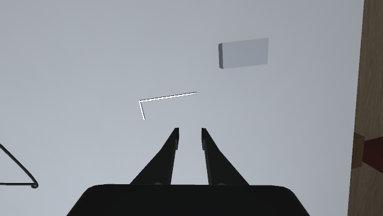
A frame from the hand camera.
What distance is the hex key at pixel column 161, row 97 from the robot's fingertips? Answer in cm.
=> ~7.2 centimetres
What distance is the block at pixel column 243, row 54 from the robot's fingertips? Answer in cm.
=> ~11.0 centimetres
